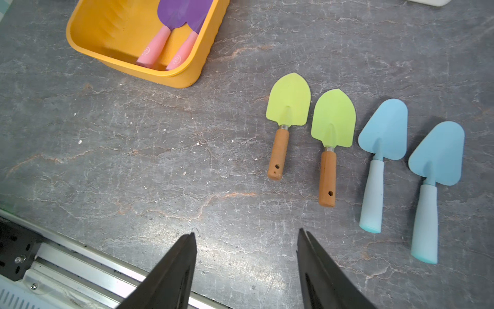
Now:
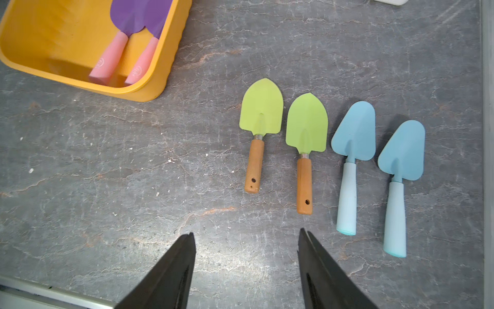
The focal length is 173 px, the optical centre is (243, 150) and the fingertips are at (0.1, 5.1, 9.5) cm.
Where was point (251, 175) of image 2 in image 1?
[275, 162]
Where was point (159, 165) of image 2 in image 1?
[188, 147]
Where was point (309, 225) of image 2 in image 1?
[330, 219]
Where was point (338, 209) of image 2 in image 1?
[362, 206]
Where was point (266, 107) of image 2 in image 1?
[293, 100]
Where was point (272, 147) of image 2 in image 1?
[296, 139]
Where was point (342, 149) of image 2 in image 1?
[369, 147]
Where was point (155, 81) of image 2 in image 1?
[192, 69]
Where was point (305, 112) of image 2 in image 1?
[332, 107]
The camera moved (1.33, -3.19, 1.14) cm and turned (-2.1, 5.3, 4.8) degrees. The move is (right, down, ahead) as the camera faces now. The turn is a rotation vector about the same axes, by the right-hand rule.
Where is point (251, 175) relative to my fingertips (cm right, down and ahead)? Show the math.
In image 1: (275, 162)
Lens distortion: small
With the camera's turn undone = (275, 162) rotated by (2.1, -5.3, -4.8) degrees = (259, 154)
Disparity in y = 154 - 175 = -21 px
Pixels from centre = 154 - 150 = 4 px
Depth = (focal length × move down - pixels from centre × move ahead) / disparity = (173 × (-3.19) - 4 × 1.14) / (-21) = (-551.87 - 4.56) / (-21) = -556.43 / (-21) = 26.5 cm
Right of the camera ≈ 1.3 cm
Down from the camera ≈ 3.6 cm
From the fingertips = (right, down, depth) - fingertips = (1.3, 3.6, 26.5) - (0.1, 5.1, 9.5) = (1.2, -1.5, 17.0) cm
Is that point where the fingertips would close? no
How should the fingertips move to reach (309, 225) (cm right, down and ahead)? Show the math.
In image 1: (330, 219)
Lens distortion: small
With the camera's turn undone = (330, 219) rotated by (2.1, -5.3, -4.8) degrees = (315, 203)
Disparity in y = 203 - 225 = -22 px
Pixels from centre = 203 - 150 = 53 px
Depth = (focal length × move down - pixels from centre × move ahead) / disparity = (173 × (-3.19) - 53 × 1.14) / (-22) = (-551.87 - 60.42) / (-22) = -612.29 / (-22) = 27.8 cm
Right of the camera ≈ 10.7 cm
Down from the camera ≈ 11.3 cm
From the fingertips = (right, down, depth) - fingertips = (10.7, 11.3, 27.8) - (0.1, 5.1, 9.5) = (10.6, 6.2, 18.3) cm
Is that point where the fingertips would close? no
